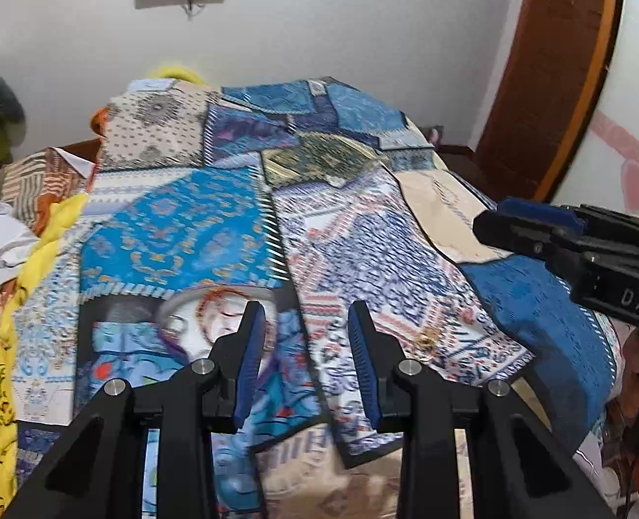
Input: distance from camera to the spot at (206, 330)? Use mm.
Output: 220 mm
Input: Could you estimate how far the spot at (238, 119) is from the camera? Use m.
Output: 0.606 m
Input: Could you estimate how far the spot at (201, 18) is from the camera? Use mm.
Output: 937 mm
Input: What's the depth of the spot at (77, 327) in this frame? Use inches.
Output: 8.4 in
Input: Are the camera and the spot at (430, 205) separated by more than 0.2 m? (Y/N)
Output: Y
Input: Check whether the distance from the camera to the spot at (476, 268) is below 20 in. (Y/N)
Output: Y
